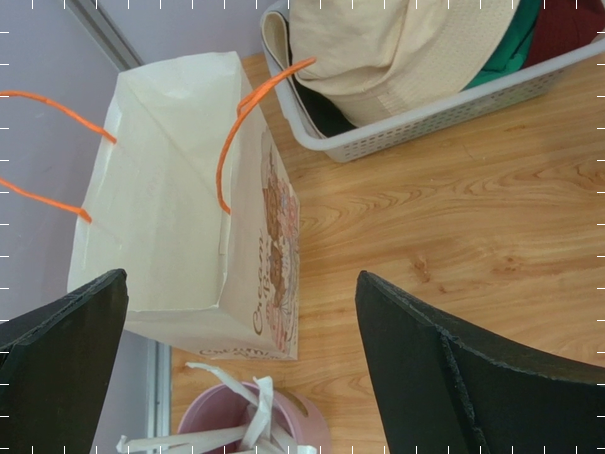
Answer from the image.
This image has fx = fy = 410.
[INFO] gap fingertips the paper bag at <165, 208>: 28.6 cm.
